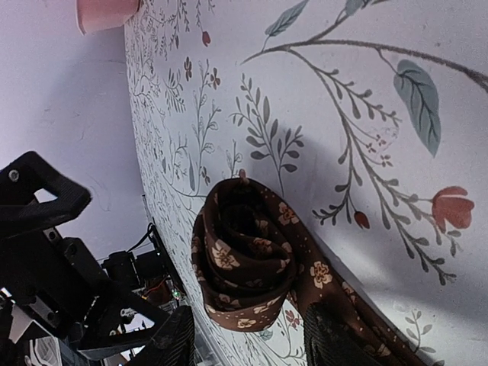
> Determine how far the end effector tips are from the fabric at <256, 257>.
The fabric at <256, 257> is 2.4 centimetres away.
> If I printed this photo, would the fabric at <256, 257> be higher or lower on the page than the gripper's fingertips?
In the photo, the fabric at <256, 257> appears higher than the gripper's fingertips.
